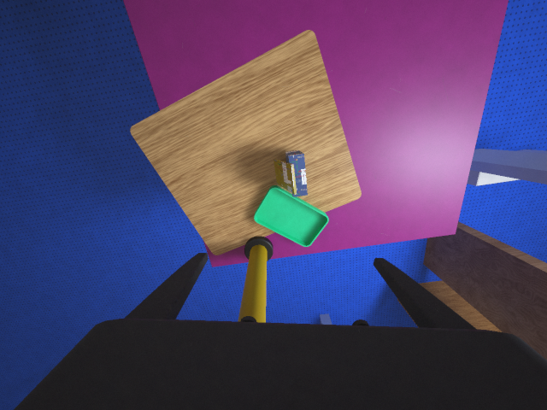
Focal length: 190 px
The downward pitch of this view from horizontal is 69 degrees.
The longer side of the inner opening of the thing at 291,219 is 7.3 inches.
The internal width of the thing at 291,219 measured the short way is 4.4 inches.
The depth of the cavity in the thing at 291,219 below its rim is 0.8 inches.
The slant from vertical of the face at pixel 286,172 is 17 degrees.
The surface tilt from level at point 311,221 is 0 degrees.
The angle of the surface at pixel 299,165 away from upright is 90 degrees.
